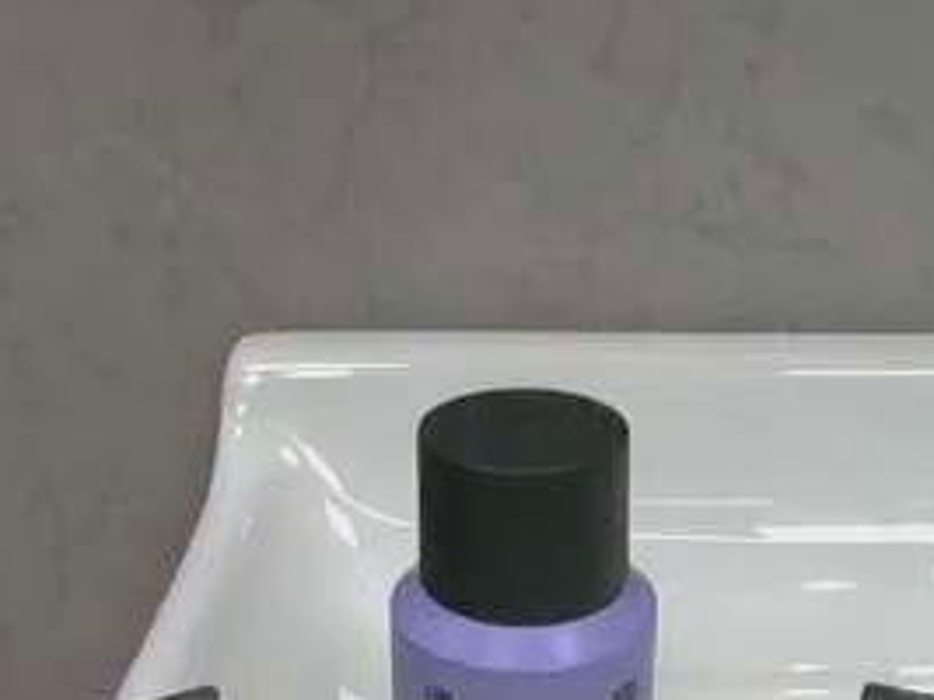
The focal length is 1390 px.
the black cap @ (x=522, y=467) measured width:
3.1 centimetres
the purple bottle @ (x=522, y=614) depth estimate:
20.7 centimetres
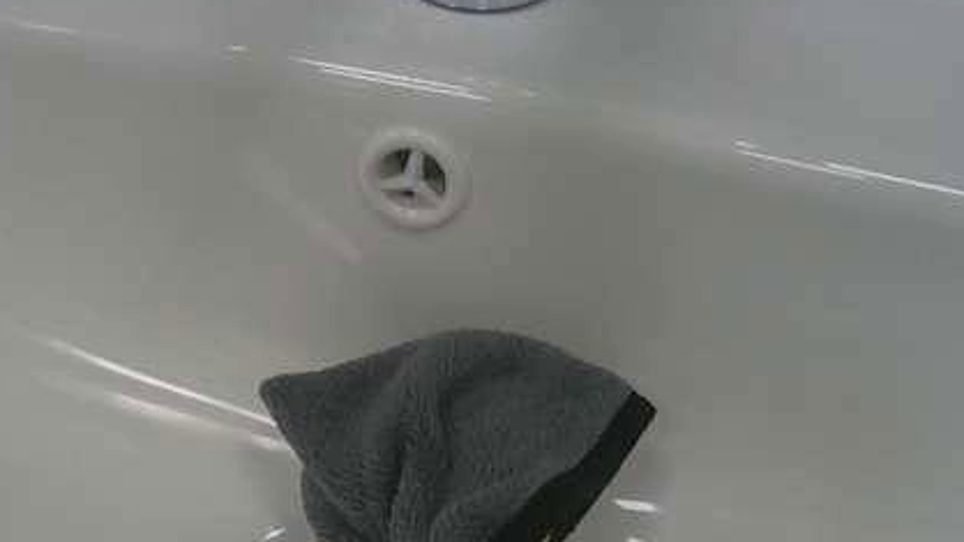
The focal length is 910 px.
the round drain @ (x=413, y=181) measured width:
2.7 centimetres
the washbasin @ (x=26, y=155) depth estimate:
25.2 centimetres
